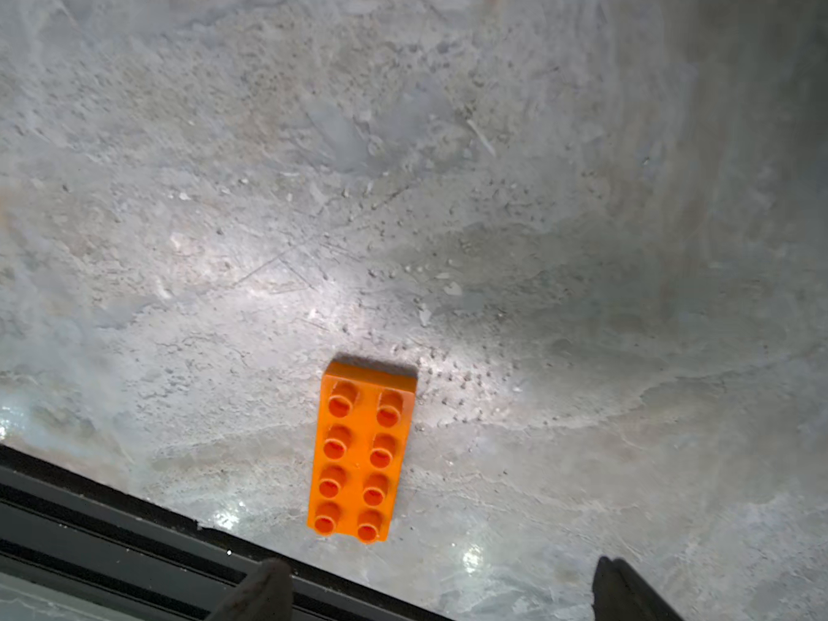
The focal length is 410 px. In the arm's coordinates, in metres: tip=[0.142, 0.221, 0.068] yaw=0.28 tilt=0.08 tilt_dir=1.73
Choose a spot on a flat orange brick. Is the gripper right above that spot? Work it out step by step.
Flat orange brick: pixel (360, 453)
Spot straight below the gripper: (436, 423)
Offset right in the picture ≈ -0.027 m
Offset up in the picture ≈ -0.006 m
Picture right, in the arm's axes = (cos(yaw), sin(yaw)) = (cos(0.28), sin(0.28)) = (0.961, 0.276)
Picture up, in the arm's axes = (-sin(yaw), cos(yaw)) = (-0.276, 0.961)
Move = offset right * picture right + offset up * picture up = -0.027 * (0.961, 0.276) + (-0.006) * (-0.276, 0.961) = (-0.024, -0.013) m
Goal = tip + move = (0.142, 0.221) + (-0.024, -0.013) = (0.118, 0.208) m
Distance to move = sqrt((-0.024)^2 + (-0.013)^2) = 0.027 m
Lined up (within 0.02 m)? 0.027 >= 0.02, so no
